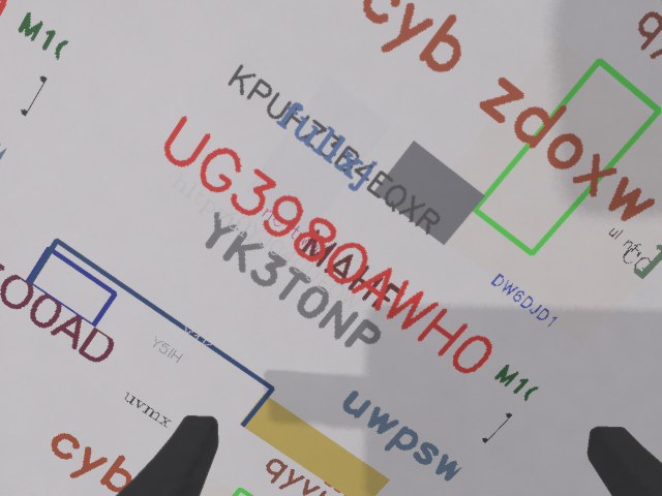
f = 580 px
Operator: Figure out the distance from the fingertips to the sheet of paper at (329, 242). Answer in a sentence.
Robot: The Euclidean distance from the gripper fingertips to the sheet of paper is 4.1 cm.
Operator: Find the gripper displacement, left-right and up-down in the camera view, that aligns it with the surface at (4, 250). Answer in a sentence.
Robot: Before approaching the surface at (4, 250), the arm must first move 8.3 cm left and 2.9 cm up.
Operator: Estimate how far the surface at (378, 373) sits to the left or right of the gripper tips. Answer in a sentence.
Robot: The side-to-side move that centers the gripper on the surface at (378, 373) is 0.3 cm left.
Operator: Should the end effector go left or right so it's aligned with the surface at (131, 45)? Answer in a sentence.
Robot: From the hand's current position, the surface at (131, 45) is to the left.
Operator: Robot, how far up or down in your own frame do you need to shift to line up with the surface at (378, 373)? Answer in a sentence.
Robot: In the tool frame, the up-or-down offset from the tool line to the surface at (378, 373) is 0.2 cm up.
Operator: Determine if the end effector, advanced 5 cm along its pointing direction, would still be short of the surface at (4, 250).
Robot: no
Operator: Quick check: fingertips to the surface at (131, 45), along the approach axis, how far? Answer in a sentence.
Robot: Only counting the approach direction, the surface at (131, 45) is forward of the fingertip plane by 2.1 cm.
